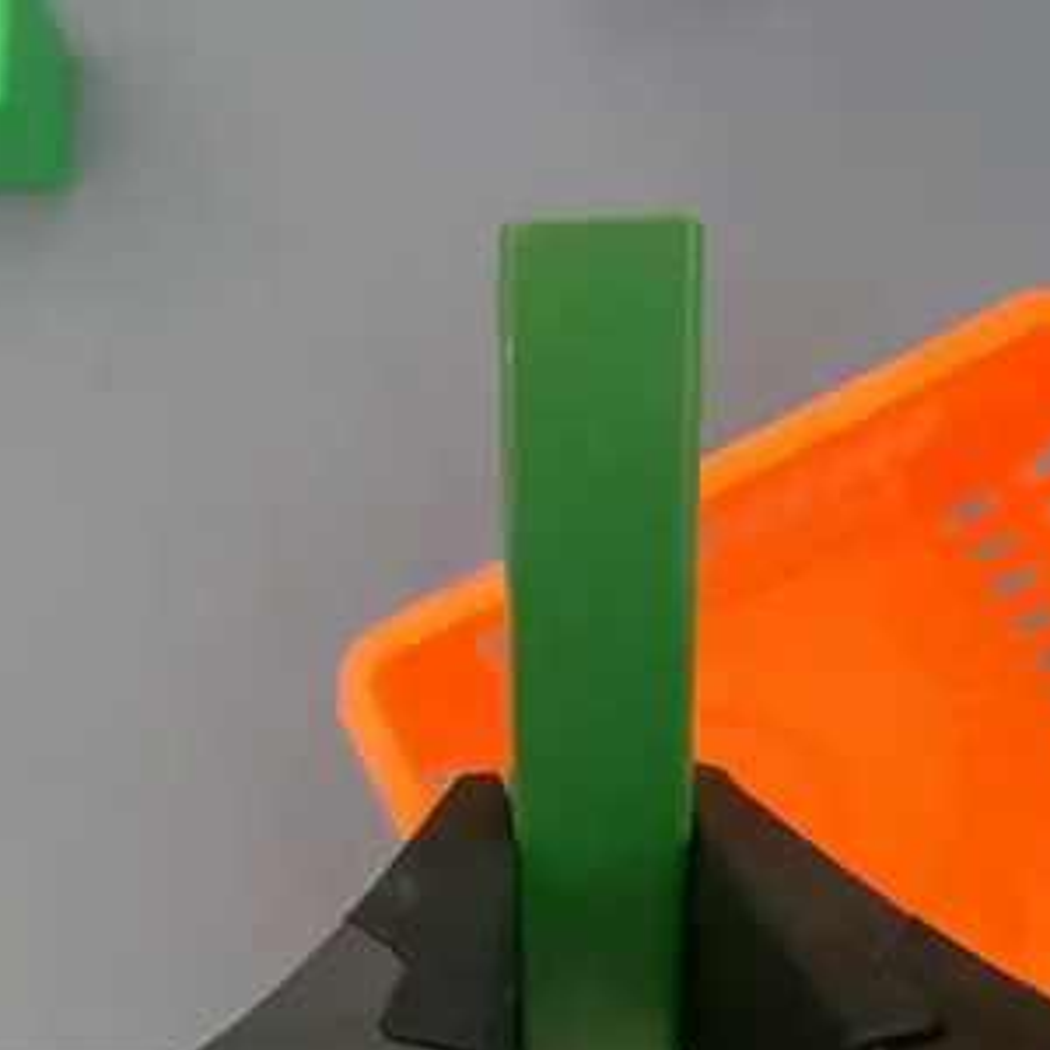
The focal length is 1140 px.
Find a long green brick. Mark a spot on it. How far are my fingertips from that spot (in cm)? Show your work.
Where the fingertips would meet: at (590, 839), depth ≈ 11.0 cm
Long green brick: at (596, 278), depth ≈ 7.6 cm
Ahead = object depth - fingertip depth = 7.6 - 11.0 = -3.4 cm
Right of the fingertips ≈ -0.3 cm
Down from the fingertips ≈ -4.3 cm
Straight-line distance = √(ahead² + right² + down²) = √((-3.4)² + (-0.3)² + (-4.3)²) = 5.5 cm
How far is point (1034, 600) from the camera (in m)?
0.182
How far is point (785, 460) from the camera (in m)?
0.148
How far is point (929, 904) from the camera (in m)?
0.191
